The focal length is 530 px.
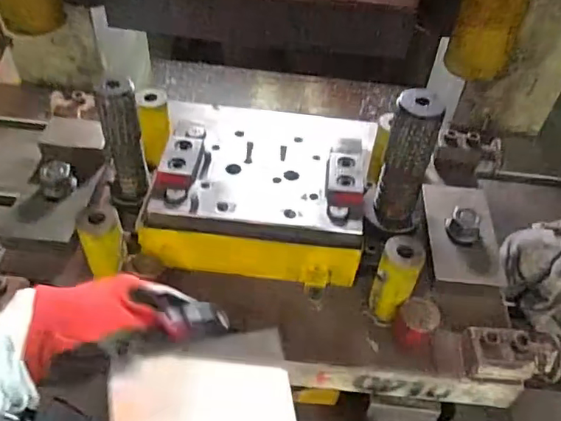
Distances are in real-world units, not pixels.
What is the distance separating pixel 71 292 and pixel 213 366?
0.361ft

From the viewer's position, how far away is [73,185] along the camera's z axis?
64.3 cm

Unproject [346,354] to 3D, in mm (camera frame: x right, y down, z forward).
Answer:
(67, 147, 541)

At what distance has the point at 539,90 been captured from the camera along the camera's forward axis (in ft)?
3.128

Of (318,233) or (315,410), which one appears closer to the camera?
(318,233)

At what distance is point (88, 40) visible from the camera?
978 millimetres

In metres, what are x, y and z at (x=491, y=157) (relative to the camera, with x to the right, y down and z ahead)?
(0.293, -0.074, 0.731)

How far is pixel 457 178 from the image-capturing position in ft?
2.402

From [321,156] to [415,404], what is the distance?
0.291 m

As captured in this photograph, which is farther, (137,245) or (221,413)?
(137,245)

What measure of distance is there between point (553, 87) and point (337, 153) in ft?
1.874

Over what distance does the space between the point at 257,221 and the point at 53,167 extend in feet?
0.880

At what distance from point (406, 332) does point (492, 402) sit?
0.133 meters

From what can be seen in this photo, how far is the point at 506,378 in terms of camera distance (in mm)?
515

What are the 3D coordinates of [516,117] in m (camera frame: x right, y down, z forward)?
(0.447, -0.176, 0.997)

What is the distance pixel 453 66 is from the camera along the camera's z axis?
349 mm

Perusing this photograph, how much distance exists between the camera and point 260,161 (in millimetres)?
603

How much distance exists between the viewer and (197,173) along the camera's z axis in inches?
22.78

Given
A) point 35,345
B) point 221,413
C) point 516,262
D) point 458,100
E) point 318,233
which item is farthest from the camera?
point 458,100

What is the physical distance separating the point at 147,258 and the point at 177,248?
34 mm

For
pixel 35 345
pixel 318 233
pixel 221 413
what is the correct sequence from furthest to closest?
pixel 318 233 → pixel 221 413 → pixel 35 345

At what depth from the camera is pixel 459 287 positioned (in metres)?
0.590

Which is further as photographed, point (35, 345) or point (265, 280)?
point (265, 280)
